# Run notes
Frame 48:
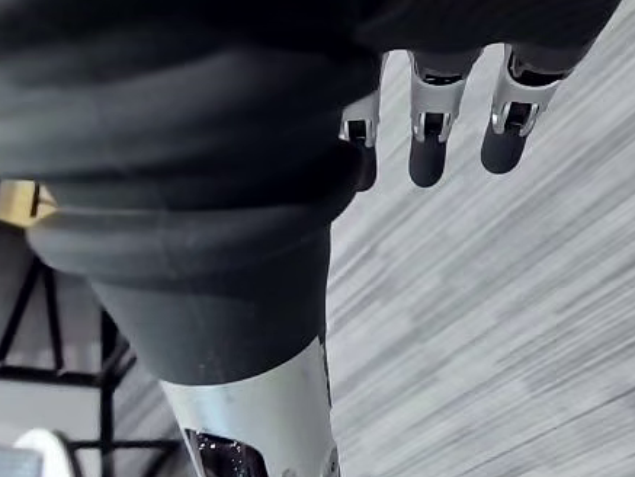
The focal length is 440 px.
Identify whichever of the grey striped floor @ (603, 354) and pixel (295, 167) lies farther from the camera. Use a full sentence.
Depth comparison of the grey striped floor @ (603, 354) and pixel (295, 167): the farther is the grey striped floor @ (603, 354).

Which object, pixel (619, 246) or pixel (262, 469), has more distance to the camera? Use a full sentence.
Between pixel (262, 469) and pixel (619, 246), the one that lies farther from the camera is pixel (619, 246).

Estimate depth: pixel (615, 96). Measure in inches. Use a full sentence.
The distance from the camera to pixel (615, 96) is 24.7 in.

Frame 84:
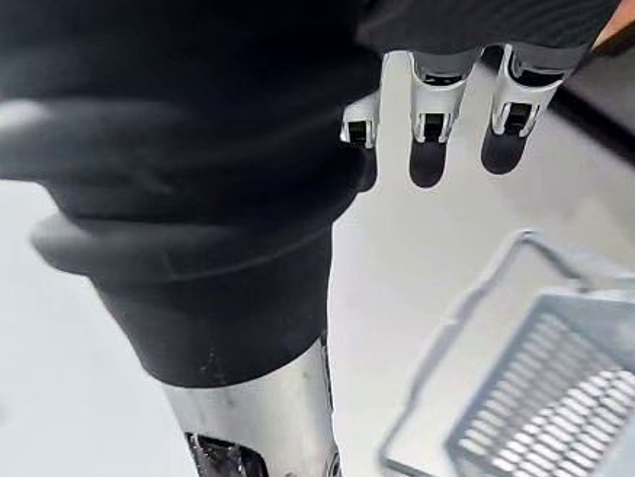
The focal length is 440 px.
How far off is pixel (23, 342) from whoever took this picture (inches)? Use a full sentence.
Pixel (23, 342) sits 31.6 in from the camera.

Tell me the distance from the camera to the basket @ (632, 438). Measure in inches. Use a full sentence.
In this image, the depth of the basket @ (632, 438) is roughly 18.6 in.

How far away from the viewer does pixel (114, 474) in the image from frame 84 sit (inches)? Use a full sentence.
Seen from the camera, pixel (114, 474) in the image from frame 84 lies at a depth of 29.4 in.

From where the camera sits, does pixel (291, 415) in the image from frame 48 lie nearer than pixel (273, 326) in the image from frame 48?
no

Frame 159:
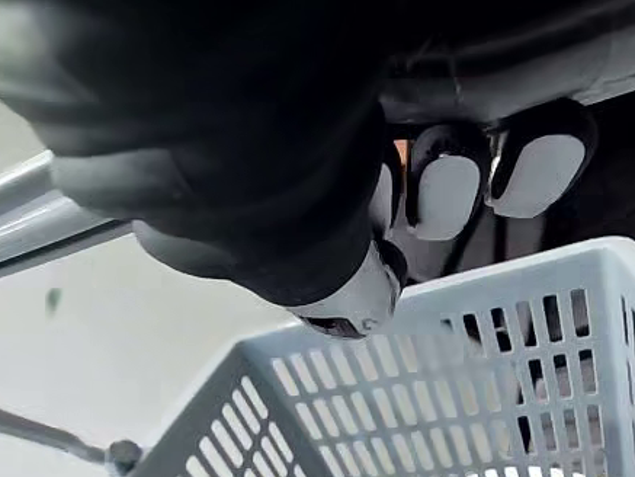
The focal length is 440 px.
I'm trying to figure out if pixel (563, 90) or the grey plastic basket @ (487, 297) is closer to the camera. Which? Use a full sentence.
Looking at pixel (563, 90) and the grey plastic basket @ (487, 297), what sits nearer the lens is pixel (563, 90).

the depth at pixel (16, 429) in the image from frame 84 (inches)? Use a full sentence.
The camera sees pixel (16, 429) in the image from frame 84 at a depth of 30.5 in.

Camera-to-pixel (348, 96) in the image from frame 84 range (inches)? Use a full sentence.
Looking through the camera, pixel (348, 96) in the image from frame 84 is about 2.8 in away.

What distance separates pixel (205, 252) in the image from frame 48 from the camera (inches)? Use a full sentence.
Measured from the camera, pixel (205, 252) in the image from frame 48 is 3.0 in away.

